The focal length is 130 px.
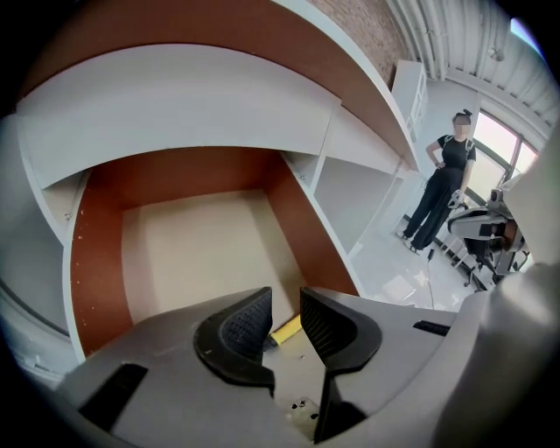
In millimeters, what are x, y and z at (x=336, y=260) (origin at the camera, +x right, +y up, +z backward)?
(68, -47, -158)

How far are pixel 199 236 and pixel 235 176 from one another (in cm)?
12.0

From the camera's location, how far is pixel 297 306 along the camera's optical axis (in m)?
0.19

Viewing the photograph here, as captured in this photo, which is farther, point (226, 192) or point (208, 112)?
point (226, 192)

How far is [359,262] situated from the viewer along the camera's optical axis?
103.1cm

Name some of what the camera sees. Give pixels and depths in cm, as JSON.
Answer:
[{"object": "yellow-handled screwdriver", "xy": [284, 332], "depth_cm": 15.5}]

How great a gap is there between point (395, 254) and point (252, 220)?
173.0 centimetres

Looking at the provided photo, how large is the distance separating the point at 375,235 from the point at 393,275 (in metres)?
0.46

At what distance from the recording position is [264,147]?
11.9cm

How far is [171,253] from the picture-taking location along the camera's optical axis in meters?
0.16

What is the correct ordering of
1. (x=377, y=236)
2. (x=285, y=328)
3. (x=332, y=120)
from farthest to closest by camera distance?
1. (x=377, y=236)
2. (x=285, y=328)
3. (x=332, y=120)

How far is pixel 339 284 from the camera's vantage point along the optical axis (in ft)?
0.52

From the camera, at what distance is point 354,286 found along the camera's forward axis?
14.0 centimetres

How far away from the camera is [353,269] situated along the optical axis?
15.0cm

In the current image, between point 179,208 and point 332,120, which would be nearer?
point 332,120

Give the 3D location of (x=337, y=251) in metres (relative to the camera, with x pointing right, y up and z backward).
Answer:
(0.067, -0.035, -0.155)

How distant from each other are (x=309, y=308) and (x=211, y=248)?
0.544ft

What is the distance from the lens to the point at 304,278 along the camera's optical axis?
0.704ft
